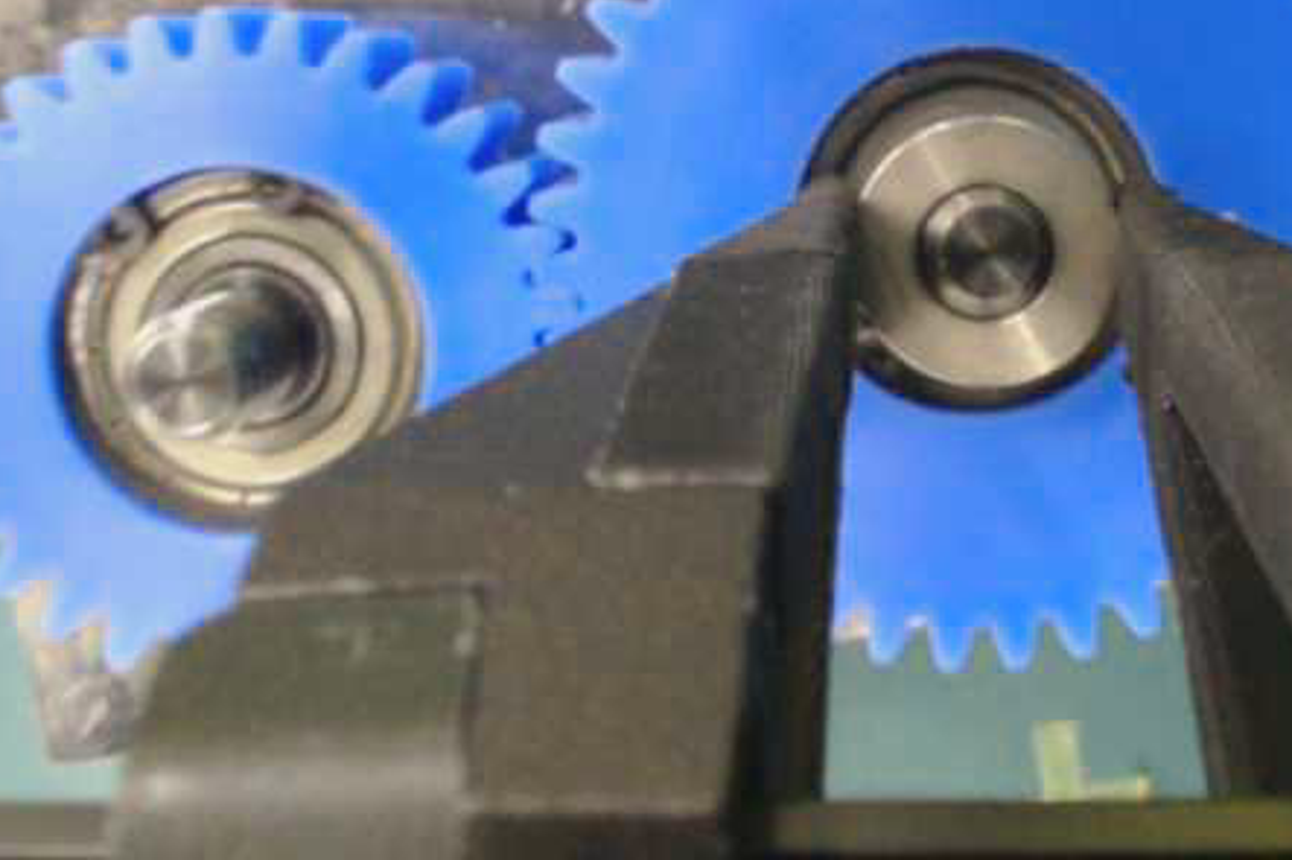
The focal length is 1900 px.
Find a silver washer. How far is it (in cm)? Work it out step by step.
Position in the image: (258, 269)
Endpoints: (82, 430), (377, 237)
Apparent span = √((377 − 82)² + (430 − 237)²) = 353 px
True span ≈ 3.3 cm
Depth = focal length × true span / apparent span = 1900 × 3.3 / 353 = 17.8 cm
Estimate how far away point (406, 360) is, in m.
0.18
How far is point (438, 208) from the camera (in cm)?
17.6
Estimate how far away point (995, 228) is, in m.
0.17
